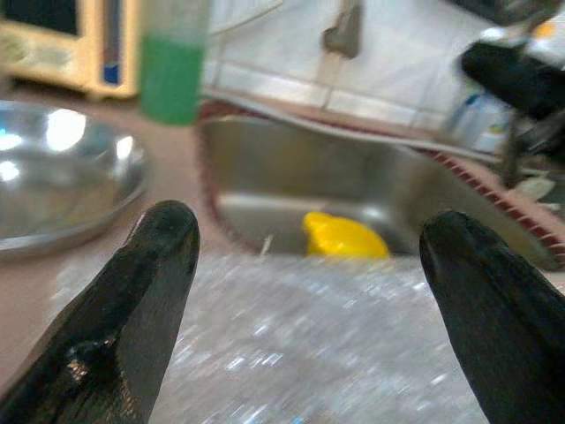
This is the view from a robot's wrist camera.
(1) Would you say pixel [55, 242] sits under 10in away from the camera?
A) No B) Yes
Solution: B) Yes
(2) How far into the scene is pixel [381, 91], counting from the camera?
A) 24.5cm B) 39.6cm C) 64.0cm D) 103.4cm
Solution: C) 64.0cm
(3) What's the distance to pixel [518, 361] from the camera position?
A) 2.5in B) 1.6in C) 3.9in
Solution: A) 2.5in
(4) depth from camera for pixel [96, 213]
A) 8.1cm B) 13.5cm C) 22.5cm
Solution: C) 22.5cm
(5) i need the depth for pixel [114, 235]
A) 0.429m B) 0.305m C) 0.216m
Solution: C) 0.216m
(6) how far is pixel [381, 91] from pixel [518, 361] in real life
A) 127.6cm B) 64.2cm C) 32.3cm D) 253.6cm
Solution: B) 64.2cm
